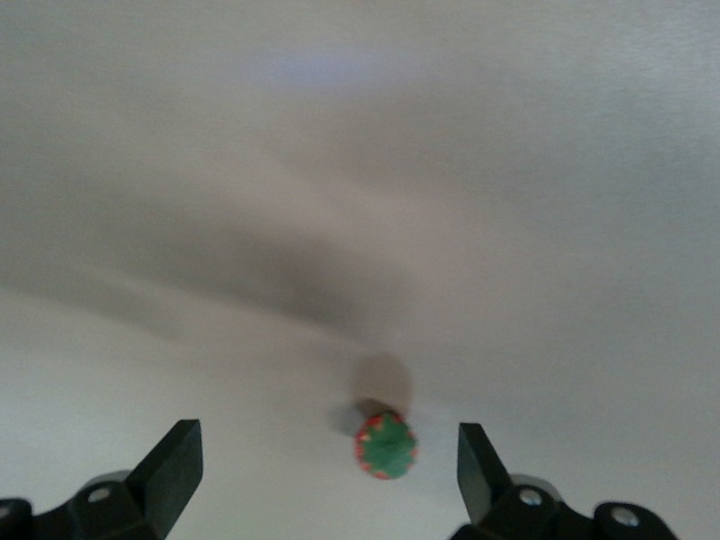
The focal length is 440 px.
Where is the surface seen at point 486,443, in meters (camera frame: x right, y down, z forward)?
(0.037, 0.051, 0.129)

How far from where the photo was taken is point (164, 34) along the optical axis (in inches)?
5.61

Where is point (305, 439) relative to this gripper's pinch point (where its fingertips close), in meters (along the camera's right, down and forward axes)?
(-0.022, 0.035, 0.082)

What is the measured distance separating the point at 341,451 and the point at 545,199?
17.6 centimetres

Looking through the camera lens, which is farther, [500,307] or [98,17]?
[500,307]

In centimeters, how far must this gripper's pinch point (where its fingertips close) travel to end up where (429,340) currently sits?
6.7

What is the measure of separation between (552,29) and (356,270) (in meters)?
0.112

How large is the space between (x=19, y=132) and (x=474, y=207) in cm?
17.4

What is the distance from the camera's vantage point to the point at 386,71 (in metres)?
0.147

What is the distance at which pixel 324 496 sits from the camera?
0.274m

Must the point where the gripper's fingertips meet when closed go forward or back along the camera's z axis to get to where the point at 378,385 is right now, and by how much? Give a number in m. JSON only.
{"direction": "forward", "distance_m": 0.059}

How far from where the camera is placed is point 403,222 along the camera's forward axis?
0.176 metres

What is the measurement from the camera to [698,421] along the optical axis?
0.757 feet

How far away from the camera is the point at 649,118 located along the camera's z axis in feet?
0.499

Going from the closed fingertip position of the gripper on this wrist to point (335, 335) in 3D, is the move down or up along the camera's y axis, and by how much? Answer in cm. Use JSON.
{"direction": "up", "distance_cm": 2.9}

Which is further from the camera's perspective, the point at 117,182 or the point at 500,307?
the point at 500,307

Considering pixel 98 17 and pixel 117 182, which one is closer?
pixel 98 17

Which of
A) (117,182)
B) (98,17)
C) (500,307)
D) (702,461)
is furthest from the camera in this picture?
(702,461)

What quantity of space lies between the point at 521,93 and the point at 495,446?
188 mm

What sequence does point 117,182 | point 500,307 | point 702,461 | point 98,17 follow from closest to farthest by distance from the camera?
point 98,17
point 117,182
point 500,307
point 702,461

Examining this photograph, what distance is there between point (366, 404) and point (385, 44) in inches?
6.69

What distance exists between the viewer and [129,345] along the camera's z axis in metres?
0.214

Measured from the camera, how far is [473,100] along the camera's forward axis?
0.495ft

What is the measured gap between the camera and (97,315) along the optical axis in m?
0.204

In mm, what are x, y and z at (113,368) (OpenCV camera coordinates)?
(-128, 50, 222)

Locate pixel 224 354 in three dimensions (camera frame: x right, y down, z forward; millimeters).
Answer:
(-68, 41, 215)

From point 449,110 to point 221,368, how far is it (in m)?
0.162
